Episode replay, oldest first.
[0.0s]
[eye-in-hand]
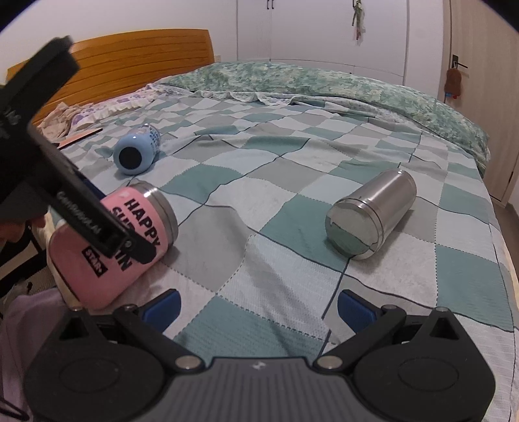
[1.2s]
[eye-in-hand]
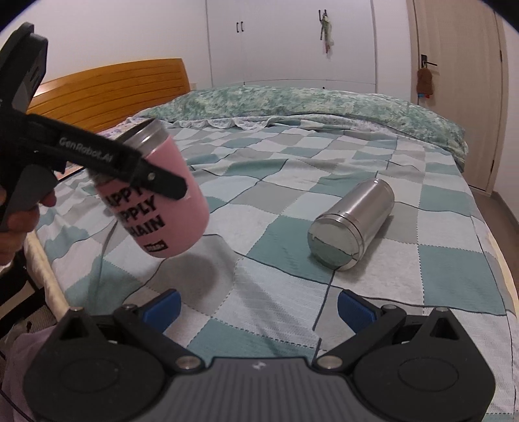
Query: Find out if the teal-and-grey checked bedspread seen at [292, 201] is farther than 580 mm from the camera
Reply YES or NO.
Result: NO
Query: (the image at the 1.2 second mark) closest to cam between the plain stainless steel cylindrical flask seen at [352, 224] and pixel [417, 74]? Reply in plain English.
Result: The plain stainless steel cylindrical flask seen at [352, 224], by the look of it.
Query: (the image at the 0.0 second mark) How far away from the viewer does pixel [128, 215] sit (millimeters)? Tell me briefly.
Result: Estimated at 175 mm.
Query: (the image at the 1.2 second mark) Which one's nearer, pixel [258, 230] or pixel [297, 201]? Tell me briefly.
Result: Going with pixel [258, 230].
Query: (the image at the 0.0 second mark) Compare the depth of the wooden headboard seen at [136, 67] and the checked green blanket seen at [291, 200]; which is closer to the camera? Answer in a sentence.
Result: The checked green blanket is closer to the camera.
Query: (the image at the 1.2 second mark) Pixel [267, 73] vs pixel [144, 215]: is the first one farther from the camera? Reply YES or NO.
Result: YES
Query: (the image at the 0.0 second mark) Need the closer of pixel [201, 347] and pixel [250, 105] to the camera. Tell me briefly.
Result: Closer: pixel [201, 347]
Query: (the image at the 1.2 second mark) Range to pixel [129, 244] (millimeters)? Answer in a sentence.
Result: Pixel [129, 244] sits about 304 mm away.
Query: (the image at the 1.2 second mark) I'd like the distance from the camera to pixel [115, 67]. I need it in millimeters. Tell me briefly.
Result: About 1230 mm from the camera.
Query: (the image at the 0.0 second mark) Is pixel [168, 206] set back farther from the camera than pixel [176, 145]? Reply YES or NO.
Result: NO
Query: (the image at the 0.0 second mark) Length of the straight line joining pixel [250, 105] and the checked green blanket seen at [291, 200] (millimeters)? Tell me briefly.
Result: Just about 712 mm.
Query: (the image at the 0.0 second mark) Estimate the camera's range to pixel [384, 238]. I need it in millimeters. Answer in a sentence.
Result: Pixel [384, 238] sits about 203 mm away.
